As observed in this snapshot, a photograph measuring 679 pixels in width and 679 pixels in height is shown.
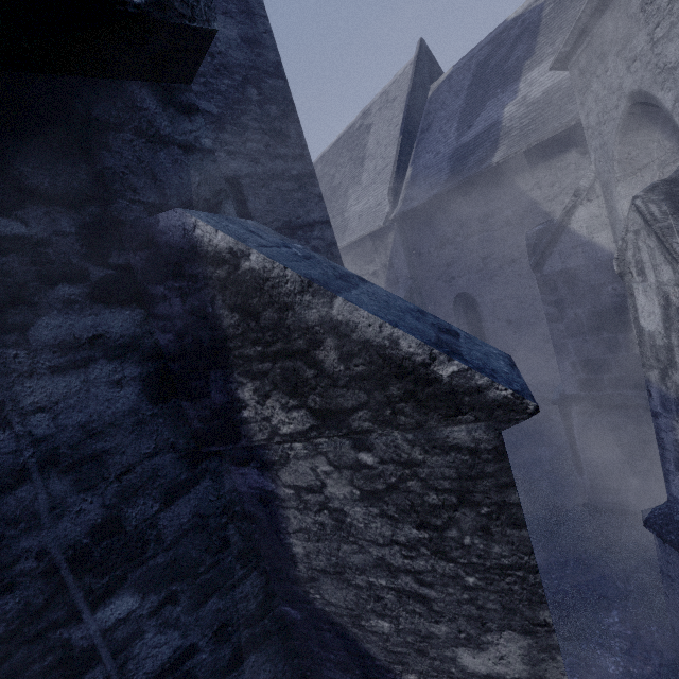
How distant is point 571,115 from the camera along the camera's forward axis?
23.2ft

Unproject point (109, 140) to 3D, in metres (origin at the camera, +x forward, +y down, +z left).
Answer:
(1.82, -1.06, 1.23)

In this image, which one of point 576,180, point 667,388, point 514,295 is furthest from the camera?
point 514,295

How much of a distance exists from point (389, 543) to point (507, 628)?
64cm

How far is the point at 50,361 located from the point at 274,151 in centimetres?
442

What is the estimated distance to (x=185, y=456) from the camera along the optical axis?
192 cm

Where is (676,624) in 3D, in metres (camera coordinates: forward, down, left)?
(3.47, 2.91, -3.44)

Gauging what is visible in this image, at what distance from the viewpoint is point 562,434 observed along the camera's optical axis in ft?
29.9

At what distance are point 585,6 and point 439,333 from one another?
498cm

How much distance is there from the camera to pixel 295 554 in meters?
2.00

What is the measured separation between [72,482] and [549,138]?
10134mm

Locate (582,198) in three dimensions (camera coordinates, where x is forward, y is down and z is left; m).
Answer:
(5.11, -2.12, -3.66)

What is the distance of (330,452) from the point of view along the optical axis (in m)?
1.72

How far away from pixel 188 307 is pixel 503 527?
1.79 m

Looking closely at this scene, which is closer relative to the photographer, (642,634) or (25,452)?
(25,452)

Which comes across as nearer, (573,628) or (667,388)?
(667,388)

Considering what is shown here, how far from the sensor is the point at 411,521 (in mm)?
1624

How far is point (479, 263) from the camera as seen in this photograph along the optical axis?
399 inches

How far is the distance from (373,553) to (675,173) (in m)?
3.85

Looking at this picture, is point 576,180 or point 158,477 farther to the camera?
point 576,180

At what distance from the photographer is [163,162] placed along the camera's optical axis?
6.42ft

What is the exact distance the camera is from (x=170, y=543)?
1.86 meters

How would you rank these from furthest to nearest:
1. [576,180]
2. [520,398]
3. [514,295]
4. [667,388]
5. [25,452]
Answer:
1. [514,295]
2. [576,180]
3. [667,388]
4. [25,452]
5. [520,398]
